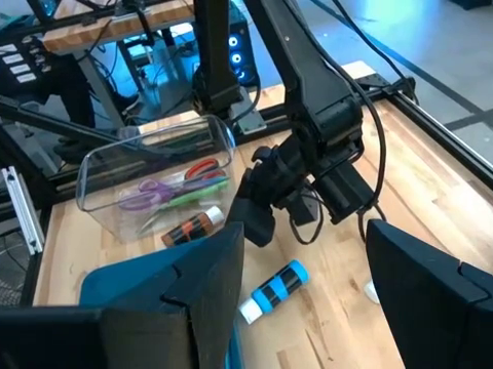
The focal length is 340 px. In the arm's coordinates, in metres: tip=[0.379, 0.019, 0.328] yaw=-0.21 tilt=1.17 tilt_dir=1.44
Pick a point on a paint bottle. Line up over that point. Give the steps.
Paint bottle: pixel (290, 278)
Where the gripper would land: below the image
Gap right in the image ≈ -0.054 m
Gap up in the image ≈ 0.163 m
Image right, in the arm's axes = (cos(yaw), sin(yaw)) = (cos(-0.21), sin(-0.21)) = (0.978, -0.208)
Image up, in the arm's axes = (-sin(yaw), cos(yaw)) = (0.208, 0.978)
Move = gap right · image right + gap up · image up = -0.054 · (0.978, -0.208) + 0.163 · (0.208, 0.978) = (-0.019, 0.171) m
Goal = tip + move = (0.379, 0.019) + (-0.019, 0.171) = (0.360, 0.190) m
Length of the move = √((-0.019)² + 0.171²) = 0.172 m
Lined up already (within 0.02 m)? 0.172 ≥ 0.02, so no
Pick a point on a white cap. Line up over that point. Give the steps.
White cap: pixel (252, 312)
Where the gripper would land: below the image
Gap right in the image ≈ -0.104 m
Gap up in the image ≈ 0.123 m
Image right, in the arm's axes = (cos(yaw), sin(yaw)) = (cos(-0.21), sin(-0.21)) = (0.978, -0.208)
Image up, in the arm's axes = (-sin(yaw), cos(yaw)) = (0.208, 0.978)
Move = gap right · image right + gap up · image up = -0.104 · (0.978, -0.208) + 0.123 · (0.208, 0.978) = (-0.076, 0.142) m
Goal = tip + move = (0.379, 0.019) + (-0.076, 0.142) = (0.303, 0.161) m
Length of the move = √((-0.076)² + 0.142²) = 0.161 m
Lined up already (within 0.02 m)? 0.161 ≥ 0.02, so no
